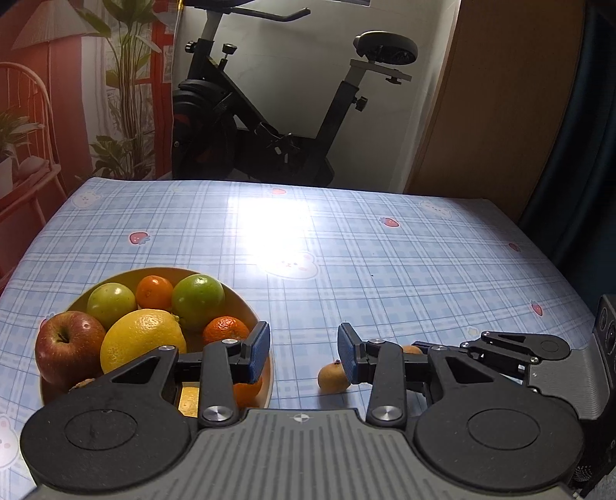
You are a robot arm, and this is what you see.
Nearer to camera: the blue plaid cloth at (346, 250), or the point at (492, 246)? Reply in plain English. Of the two, the blue plaid cloth at (346, 250) and the point at (492, 246), the one nearest the camera is the blue plaid cloth at (346, 250).
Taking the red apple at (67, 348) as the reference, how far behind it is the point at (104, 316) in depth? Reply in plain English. The difference in camera distance, the point at (104, 316) minus the red apple at (67, 348), is 0.048m.
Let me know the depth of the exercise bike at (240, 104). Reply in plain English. The exercise bike at (240, 104) has a depth from the camera of 0.921m.
